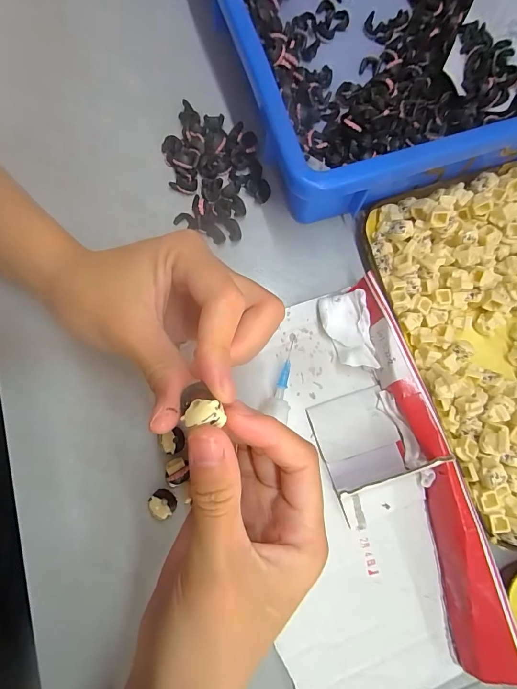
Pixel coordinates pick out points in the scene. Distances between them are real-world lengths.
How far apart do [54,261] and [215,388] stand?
11.8 centimetres

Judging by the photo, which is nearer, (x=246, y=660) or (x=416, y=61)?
(x=246, y=660)

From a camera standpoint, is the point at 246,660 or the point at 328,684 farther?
the point at 328,684

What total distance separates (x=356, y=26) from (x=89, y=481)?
40.7cm

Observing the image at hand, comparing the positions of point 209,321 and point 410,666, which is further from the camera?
point 410,666

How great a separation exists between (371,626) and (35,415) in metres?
0.24

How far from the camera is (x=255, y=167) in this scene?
265 millimetres

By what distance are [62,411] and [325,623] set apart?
0.21 metres

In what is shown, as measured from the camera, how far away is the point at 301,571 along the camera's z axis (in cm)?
14.1

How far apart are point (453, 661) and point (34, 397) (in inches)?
11.78

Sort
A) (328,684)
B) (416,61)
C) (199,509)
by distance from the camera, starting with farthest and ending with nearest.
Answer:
(416,61), (328,684), (199,509)

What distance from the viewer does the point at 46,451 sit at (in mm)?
223

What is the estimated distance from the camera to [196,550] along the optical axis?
127 mm

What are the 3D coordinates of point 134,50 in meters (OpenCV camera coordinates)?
(-0.102, -0.242, 0.287)

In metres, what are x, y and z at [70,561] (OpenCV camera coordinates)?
(-0.112, 0.130, 0.208)

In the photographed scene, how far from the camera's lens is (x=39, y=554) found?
8.22 inches

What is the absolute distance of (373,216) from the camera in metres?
0.26

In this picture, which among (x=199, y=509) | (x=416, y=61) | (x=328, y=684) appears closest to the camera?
(x=199, y=509)

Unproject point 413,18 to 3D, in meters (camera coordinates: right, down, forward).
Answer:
(0.127, -0.267, 0.285)

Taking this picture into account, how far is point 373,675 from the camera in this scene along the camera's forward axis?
20.0cm

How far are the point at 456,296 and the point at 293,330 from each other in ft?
0.37

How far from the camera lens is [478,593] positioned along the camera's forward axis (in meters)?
0.19

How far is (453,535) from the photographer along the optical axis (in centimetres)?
20.1
